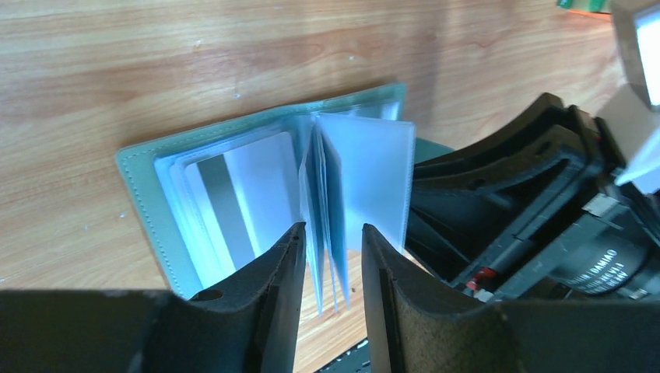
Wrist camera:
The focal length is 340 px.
Question: I'm checking: point [71, 218] further than 7 cm from the camera?
[A] No
[B] Yes
Answer: B

Question: does point [573, 216] exceed 6 cm in distance from the camera
[A] Yes
[B] No
Answer: A

Question: closest to cam between point [62, 350] and point [573, 214]?
[A] point [62, 350]
[B] point [573, 214]
Answer: A

Question: Need to know the nearer one: point [357, 38] or point [493, 122].
[A] point [493, 122]
[B] point [357, 38]
Answer: B

Question: What is the distance between the camera and point [489, 195]?
[A] 16.0 cm
[B] 9.3 cm
[C] 27.8 cm
[D] 48.1 cm
Answer: A

